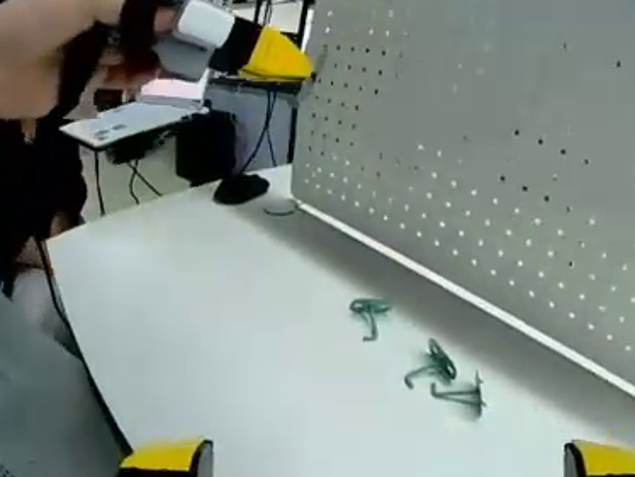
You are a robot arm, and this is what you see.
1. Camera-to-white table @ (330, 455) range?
22.1 centimeters
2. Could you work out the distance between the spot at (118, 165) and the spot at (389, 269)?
321.0 centimeters
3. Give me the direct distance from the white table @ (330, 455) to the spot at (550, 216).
29.7 centimeters
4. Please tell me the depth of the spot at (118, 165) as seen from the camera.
289.2 centimeters
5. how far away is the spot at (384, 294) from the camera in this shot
39.7 centimeters
